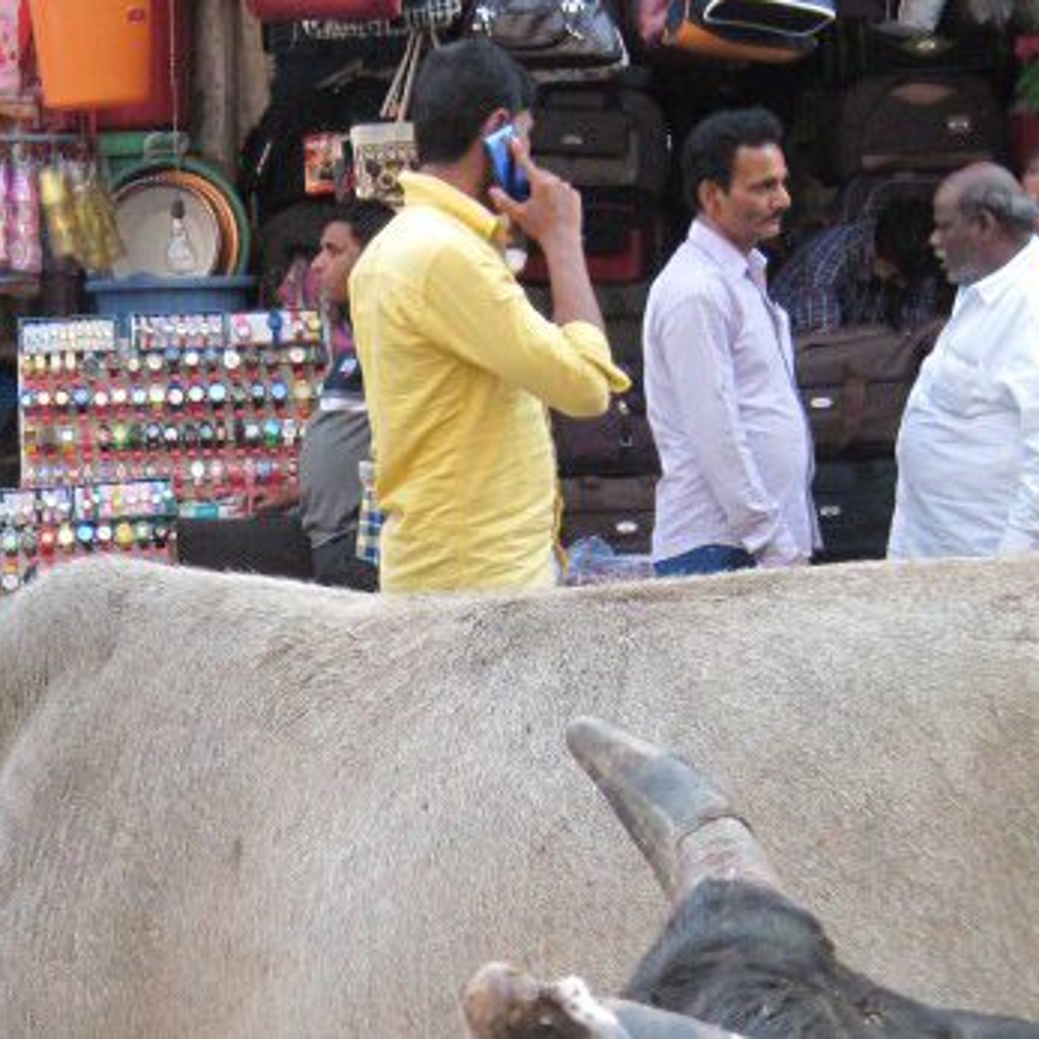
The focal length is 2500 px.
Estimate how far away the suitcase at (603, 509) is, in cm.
858.6
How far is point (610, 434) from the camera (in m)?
8.62
